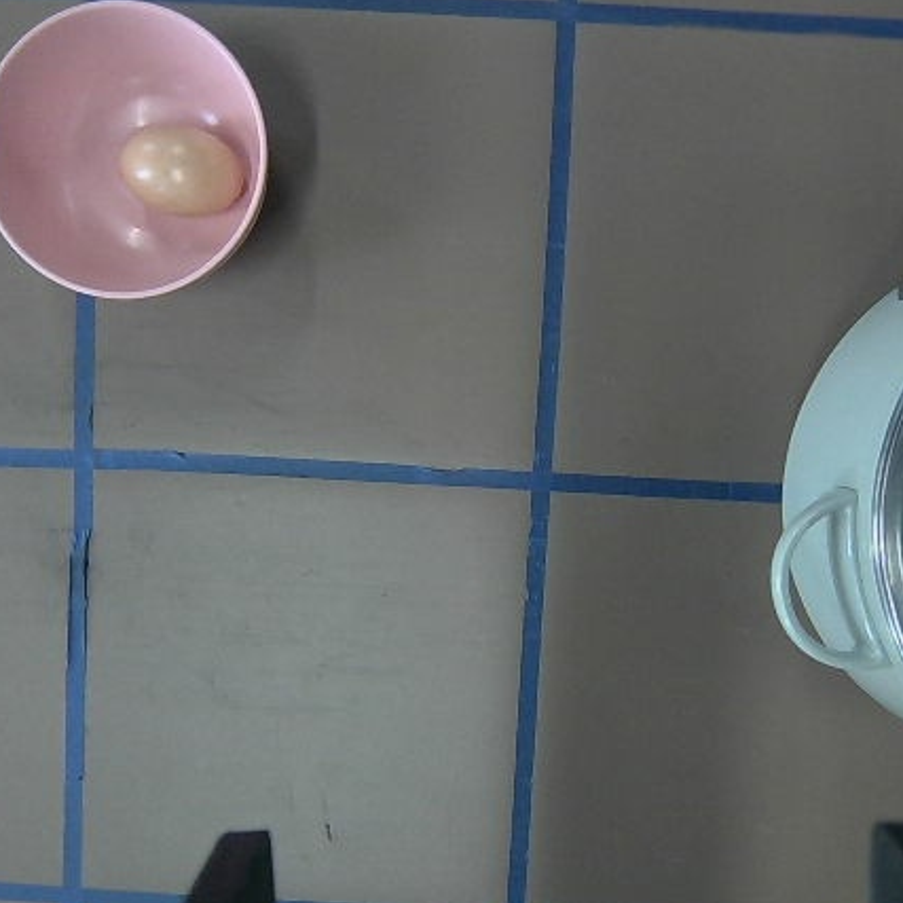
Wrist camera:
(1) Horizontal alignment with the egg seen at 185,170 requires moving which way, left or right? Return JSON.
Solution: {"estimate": "left"}
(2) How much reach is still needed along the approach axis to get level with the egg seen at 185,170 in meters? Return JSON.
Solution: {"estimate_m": 0.323}
